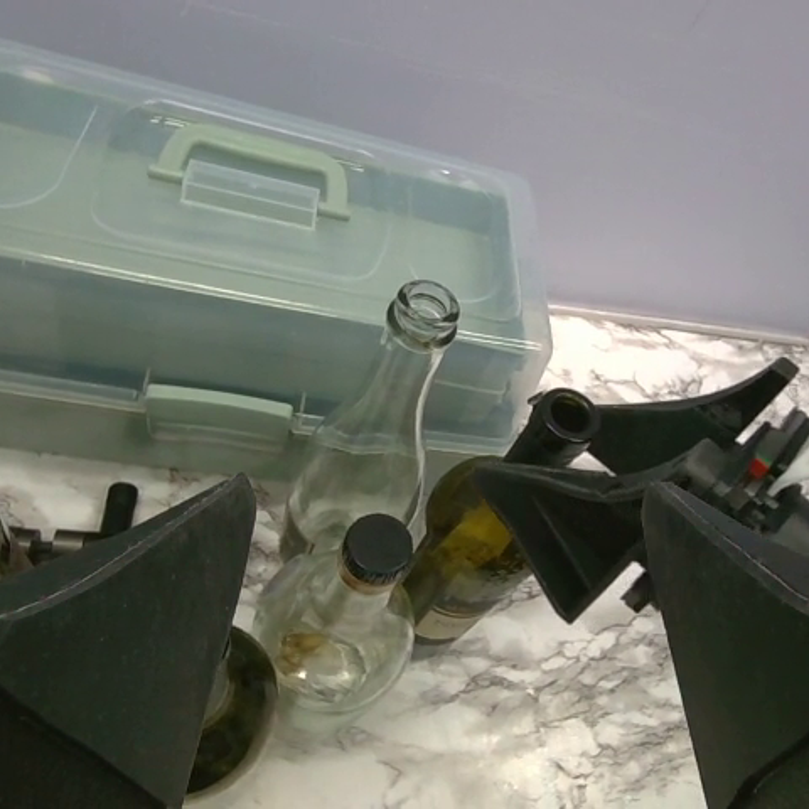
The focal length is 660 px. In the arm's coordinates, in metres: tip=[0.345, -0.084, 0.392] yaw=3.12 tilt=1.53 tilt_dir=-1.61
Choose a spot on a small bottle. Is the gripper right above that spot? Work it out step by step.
Small bottle: pixel (331, 619)
Going straight down, the gripper lands at: (287, 768)
Offset right in the image: about -0.003 m
Offset up in the image: about 0.035 m
Image right, in the arm's axes = (cos(yaw), sin(yaw)) = (cos(3.12), sin(3.12)) = (-1.000, 0.022)
Image up, in the arm's axes = (-sin(yaw), cos(yaw)) = (-0.022, -1.000)
Move = offset right * image right + offset up * image up = -0.003 * (-1.000, 0.022) + 0.035 * (-0.022, -1.000) = (0.002, -0.035) m
New position = tip + move = (0.345, -0.084) + (0.002, -0.035) = (0.347, -0.119) m
Distance to move = sqrt(0.002^2 + (-0.035)^2) = 0.035 m
Lined up (within 0.02 m)? 0.035 >= 0.02, so no
